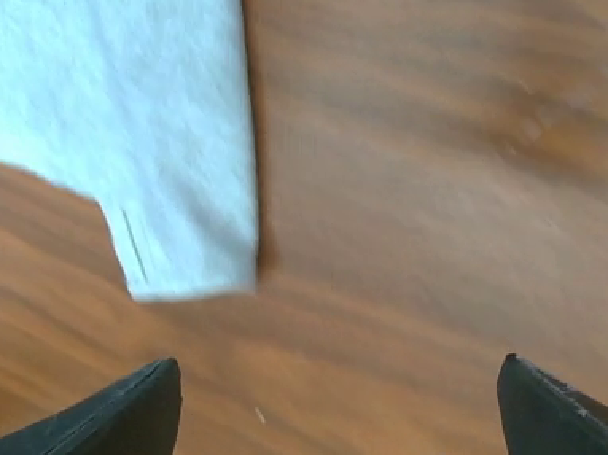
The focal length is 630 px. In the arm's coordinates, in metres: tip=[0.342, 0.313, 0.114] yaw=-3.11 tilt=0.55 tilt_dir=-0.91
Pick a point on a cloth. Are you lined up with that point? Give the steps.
Cloth: at (53, 40)
Where the gripper would land: (432, 236)
Offset right in the image ≈ -0.159 m
Offset up in the image ≈ 0.067 m
Image right, in the arm's axes = (cos(yaw), sin(yaw)) = (cos(-3.11), sin(-3.11)) = (-1.000, -0.032)
Image up, in the arm's axes = (-sin(yaw), cos(yaw)) = (0.032, -1.000)
Move = offset right * image right + offset up * image up = -0.159 * (-1.000, -0.032) + 0.067 * (0.032, -1.000) = (0.161, -0.062) m
Goal = tip + move = (0.342, 0.313) + (0.161, -0.062) = (0.503, 0.251) m
Distance to move = sqrt(0.161^2 + (-0.062)^2) = 0.173 m
Lined up (within 0.02 m)? 0.173 >= 0.02, so no
